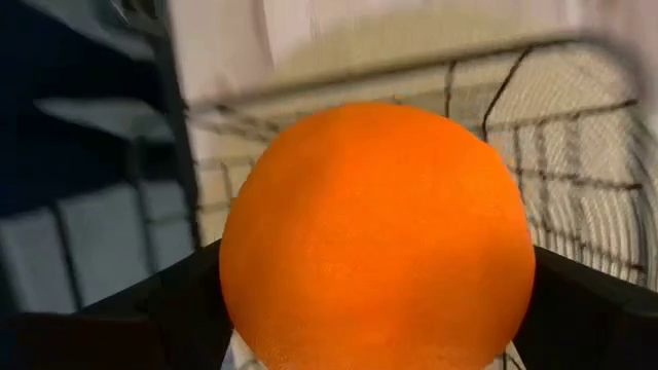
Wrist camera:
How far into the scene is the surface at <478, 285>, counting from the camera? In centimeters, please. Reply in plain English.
The surface at <478, 285> appears at a camera distance of 6.8cm.
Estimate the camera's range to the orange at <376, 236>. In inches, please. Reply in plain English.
Seen from the camera, the orange at <376, 236> lies at a depth of 2.6in.
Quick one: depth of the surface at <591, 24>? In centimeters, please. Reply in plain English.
The z-distance from the camera to the surface at <591, 24> is 20.8cm.
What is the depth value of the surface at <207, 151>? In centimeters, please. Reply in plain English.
The distance between the lens and the surface at <207, 151> is 30.5cm.
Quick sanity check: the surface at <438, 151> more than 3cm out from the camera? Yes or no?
yes
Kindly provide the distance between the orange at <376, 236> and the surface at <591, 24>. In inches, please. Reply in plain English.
Measured point to point, the orange at <376, 236> and the surface at <591, 24> are 9.3in apart.
